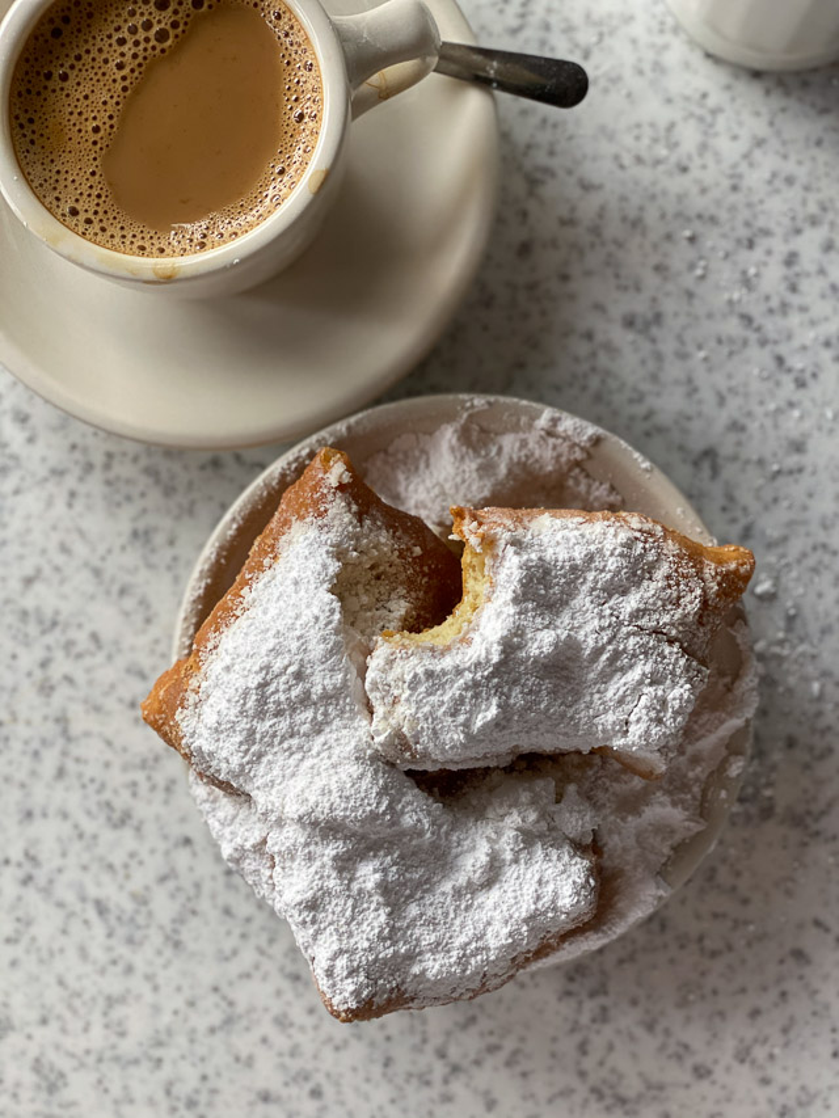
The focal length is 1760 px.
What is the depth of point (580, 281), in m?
0.524
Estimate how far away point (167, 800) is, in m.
0.532
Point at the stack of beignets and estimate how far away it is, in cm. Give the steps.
Location: (431, 700)
Opposite edges: (258, 889), (652, 522)
Size in pixels = √((652 - 258)² + (889 - 522)²) = 538 px
Actual size ≈ 12.8 cm
Depth = focal length × actual size / size in pixels = 1760 × 12.8 / 538 = 41.9 cm
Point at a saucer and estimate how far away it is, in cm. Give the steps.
Location: (633, 497)
Opposite edges: (323, 430), (736, 784)
Size in pixels = √((736 - 323)² + (784 - 430)²) = 544 px
Actual size ≈ 14.5 cm
Depth = focal length × actual size / size in pixels = 1760 × 14.5 / 544 = 46.9 cm
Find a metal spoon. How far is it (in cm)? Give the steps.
Location: (517, 74)
Opposite edges: (439, 57), (587, 88)
Size in pixels = √((587 - 439)² + (88 - 57)²) = 151 px
Actual size ≈ 4.1 cm
Depth = focal length × actual size / size in pixels = 1760 × 4.1 / 151 = 47.8 cm
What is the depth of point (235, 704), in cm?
42.0
